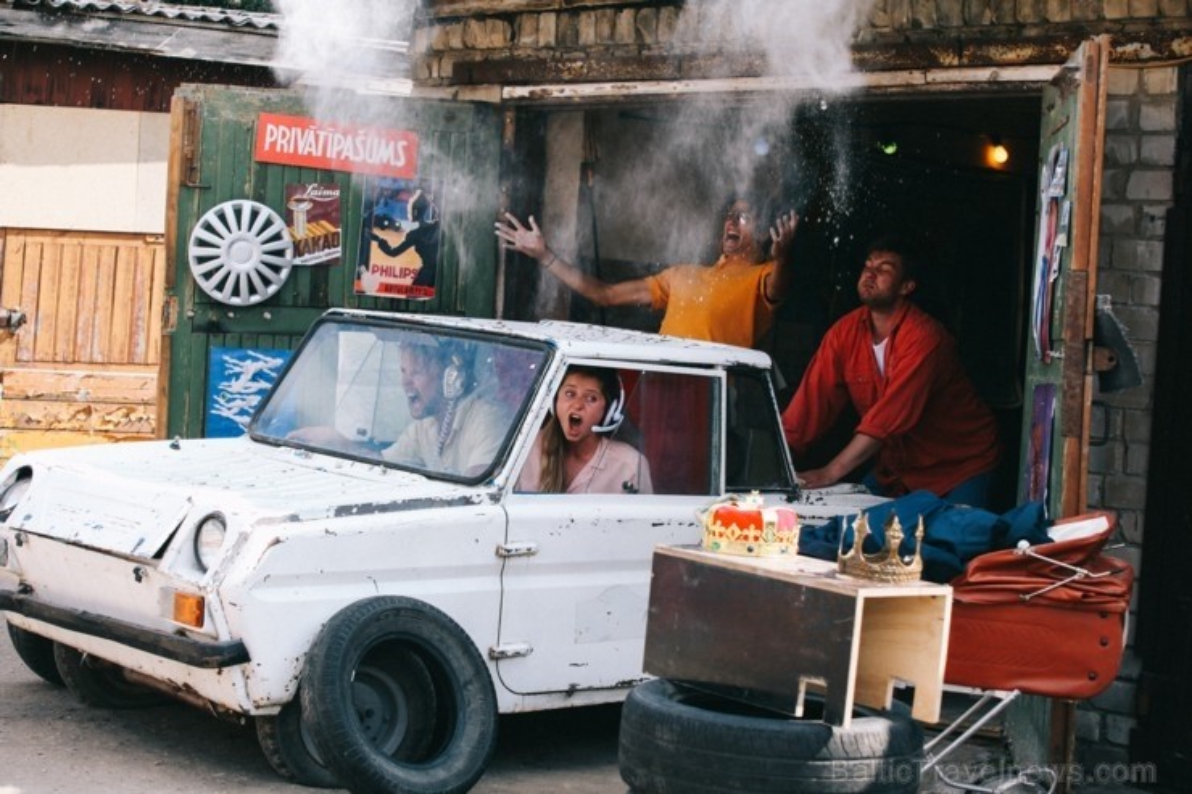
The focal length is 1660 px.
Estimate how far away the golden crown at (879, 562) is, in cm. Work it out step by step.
Endpoints: (836, 562), (923, 562)
Physical size ≈ 24.8 cm
Apparent size = 923 - 836 = 87 px
Depth = focal length · physical size / apparent size = 1660 · 24.8 / 87 = 473.2 cm
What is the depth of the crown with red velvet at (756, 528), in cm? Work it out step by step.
Endpoints: (701, 522), (800, 522)
Physical size ≈ 29.8 cm
Apparent size = 800 - 701 = 99 px
Depth = focal length · physical size / apparent size = 1660 · 29.8 / 99 = 499.7 cm
